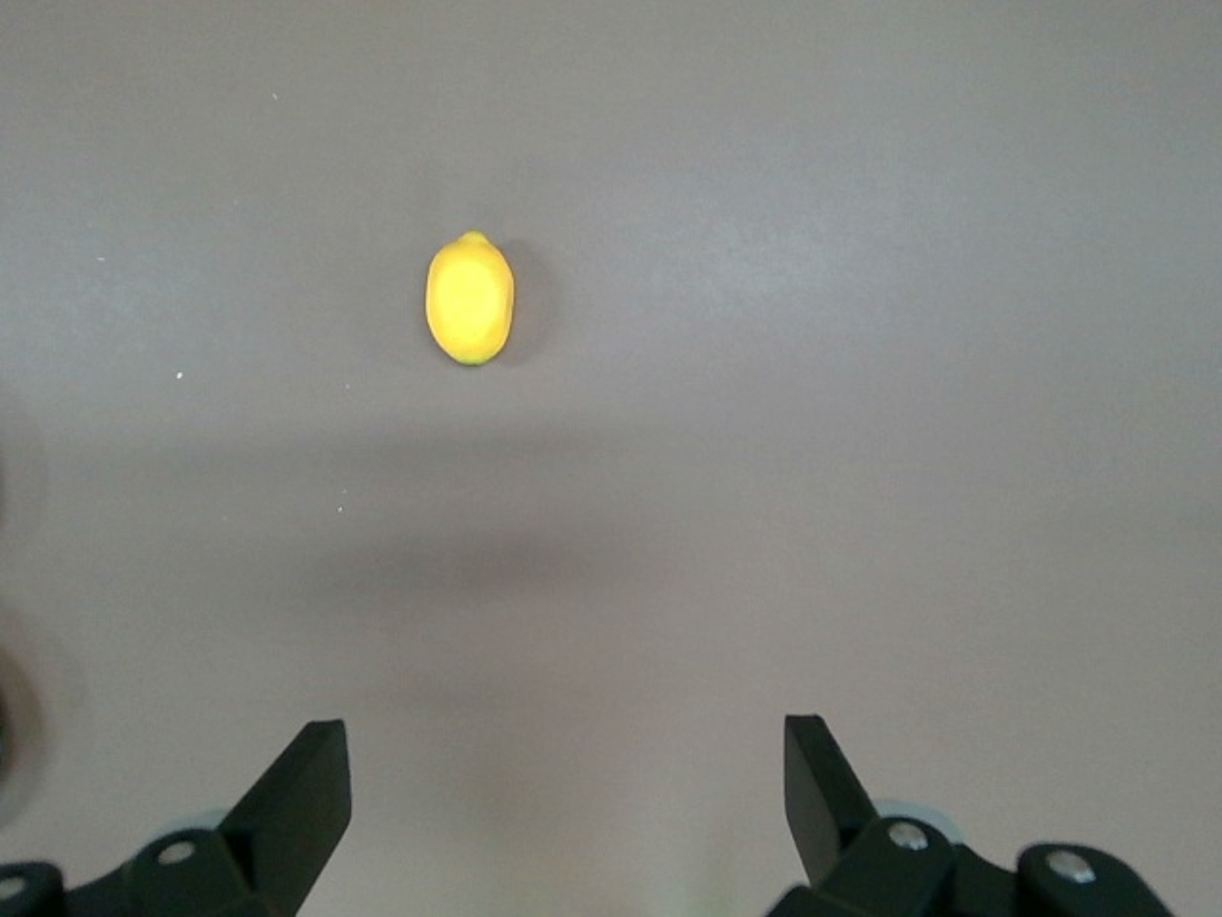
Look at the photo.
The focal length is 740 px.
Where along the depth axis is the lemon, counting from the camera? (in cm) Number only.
49.4
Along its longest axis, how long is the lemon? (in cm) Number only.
8.9
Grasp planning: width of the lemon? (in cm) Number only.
5.8
